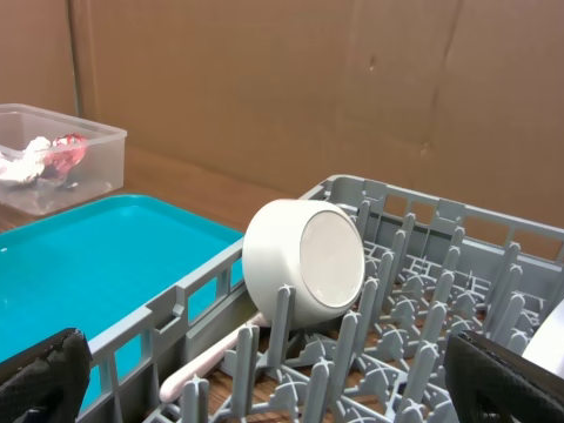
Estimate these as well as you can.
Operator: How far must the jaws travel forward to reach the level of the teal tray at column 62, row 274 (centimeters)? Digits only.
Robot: 28
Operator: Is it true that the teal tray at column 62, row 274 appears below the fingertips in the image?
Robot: no
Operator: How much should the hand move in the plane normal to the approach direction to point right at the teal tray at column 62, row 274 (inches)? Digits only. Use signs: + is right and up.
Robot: -9, -7
